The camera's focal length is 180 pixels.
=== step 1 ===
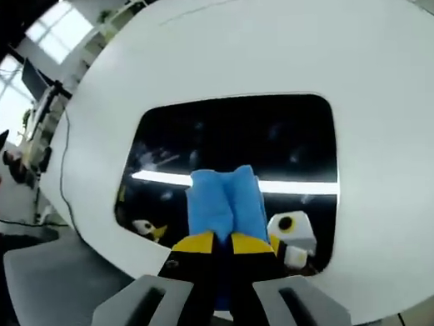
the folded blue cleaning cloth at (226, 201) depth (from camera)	115mm
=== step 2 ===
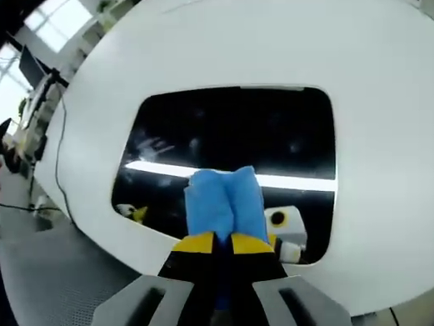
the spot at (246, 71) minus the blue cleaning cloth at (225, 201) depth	69mm
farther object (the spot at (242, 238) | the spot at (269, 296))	the spot at (242, 238)
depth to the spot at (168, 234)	147mm
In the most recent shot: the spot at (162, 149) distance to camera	179mm
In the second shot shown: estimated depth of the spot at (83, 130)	275mm
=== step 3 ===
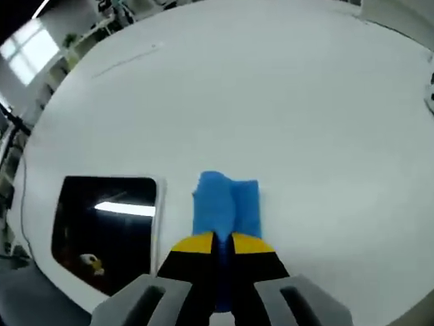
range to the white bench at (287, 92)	215mm
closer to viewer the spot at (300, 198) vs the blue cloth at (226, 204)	the blue cloth at (226, 204)
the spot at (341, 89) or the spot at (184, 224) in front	the spot at (184, 224)
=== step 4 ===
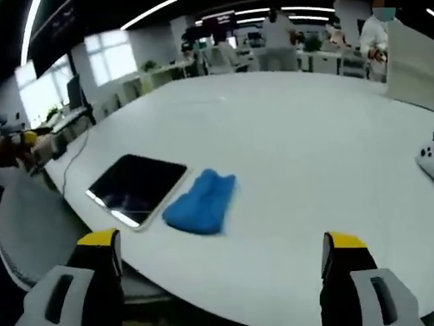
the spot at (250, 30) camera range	4808mm
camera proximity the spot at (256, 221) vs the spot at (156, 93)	the spot at (256, 221)
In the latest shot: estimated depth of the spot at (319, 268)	149mm
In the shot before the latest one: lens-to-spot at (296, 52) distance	258mm
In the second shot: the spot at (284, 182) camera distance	129mm
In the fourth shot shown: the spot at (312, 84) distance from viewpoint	696mm
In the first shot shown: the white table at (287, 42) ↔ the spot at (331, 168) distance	179mm
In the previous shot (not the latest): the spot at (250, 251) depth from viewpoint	86mm
